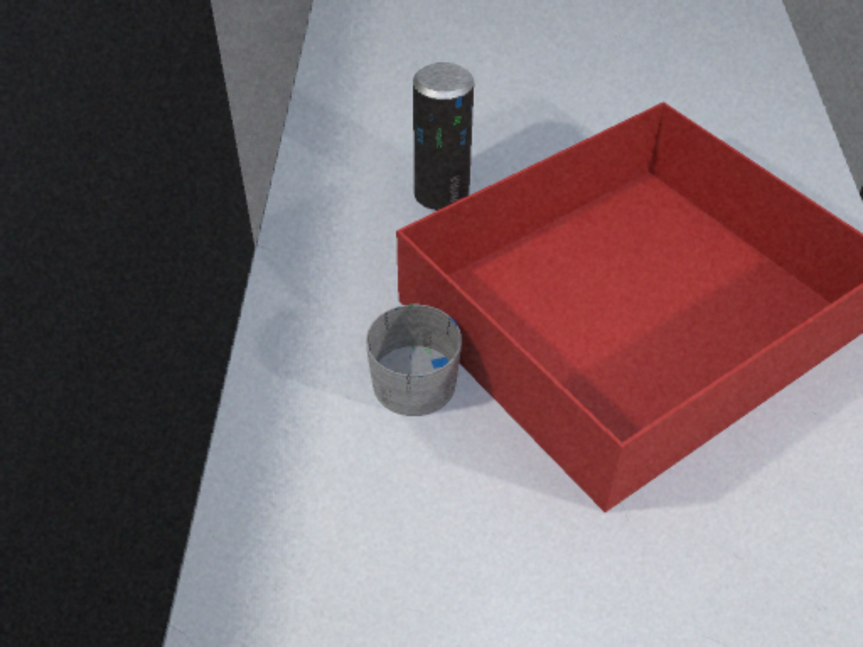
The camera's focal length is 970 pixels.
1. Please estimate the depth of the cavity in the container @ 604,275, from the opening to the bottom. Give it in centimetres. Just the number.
7.9
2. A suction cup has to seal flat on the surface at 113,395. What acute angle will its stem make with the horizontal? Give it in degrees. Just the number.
0
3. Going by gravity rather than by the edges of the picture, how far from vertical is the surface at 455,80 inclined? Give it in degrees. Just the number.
89
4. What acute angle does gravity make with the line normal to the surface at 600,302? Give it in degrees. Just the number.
0
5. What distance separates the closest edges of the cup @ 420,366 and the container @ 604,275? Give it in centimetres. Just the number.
0.5
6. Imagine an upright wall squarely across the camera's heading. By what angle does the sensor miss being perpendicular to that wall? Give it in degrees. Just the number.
42
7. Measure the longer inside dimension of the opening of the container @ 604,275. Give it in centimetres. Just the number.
29.6
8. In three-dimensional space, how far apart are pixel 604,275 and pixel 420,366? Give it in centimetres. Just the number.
19.5
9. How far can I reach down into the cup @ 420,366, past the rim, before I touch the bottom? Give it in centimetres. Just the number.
4.6
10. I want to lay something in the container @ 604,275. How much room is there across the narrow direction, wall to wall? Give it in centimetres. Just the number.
25.5
